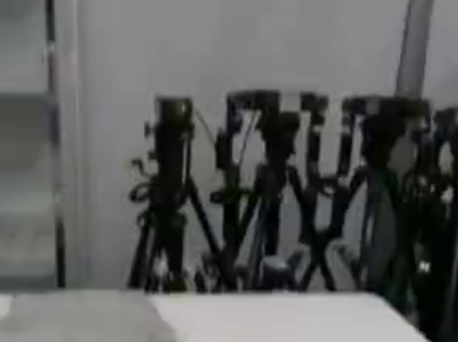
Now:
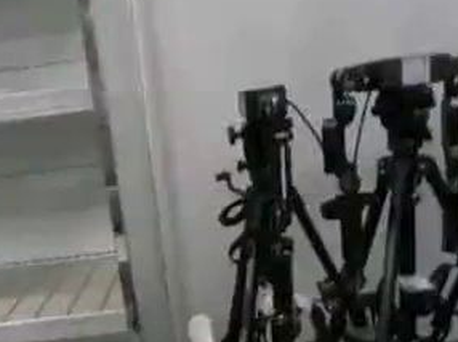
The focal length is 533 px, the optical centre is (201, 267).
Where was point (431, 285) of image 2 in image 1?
[287, 265]
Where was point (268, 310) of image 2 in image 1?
[162, 271]
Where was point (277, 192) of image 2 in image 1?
[178, 179]
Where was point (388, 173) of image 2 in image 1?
[264, 177]
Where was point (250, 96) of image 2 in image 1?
[164, 102]
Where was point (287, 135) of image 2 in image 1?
[189, 135]
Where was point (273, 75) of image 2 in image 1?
[184, 89]
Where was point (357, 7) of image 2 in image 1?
[256, 41]
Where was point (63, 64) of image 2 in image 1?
[6, 47]
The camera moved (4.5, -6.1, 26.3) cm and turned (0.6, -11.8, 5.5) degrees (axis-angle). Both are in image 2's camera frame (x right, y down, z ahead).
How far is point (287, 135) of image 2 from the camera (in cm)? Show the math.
In image 1: (189, 135)
Lens distortion: small
With the camera's turn undone = (189, 135) rotated by (-0.6, 11.8, -5.5) degrees = (287, 136)
Shift in y = 136 - 135 = 1 px, too small to triangulate
Depth ~ 83.0 cm
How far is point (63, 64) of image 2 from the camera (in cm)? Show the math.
In image 1: (6, 47)
Lens distortion: small
With the camera's turn undone = (6, 47) rotated by (-0.6, 11.8, -5.5) degrees = (105, 79)
Shift in x = 105 - 63 = 42 px
Pixels from centre = 105 - 201 = -96 px
Depth = (focal length * move right - pixels from centre * move ahead) / shift = (533 * 4.5 - (-96) * 26.3) / 42 = (2398.5 - (-2524.8)) / 42 = 4923.3 / 42 = 117.2 cm
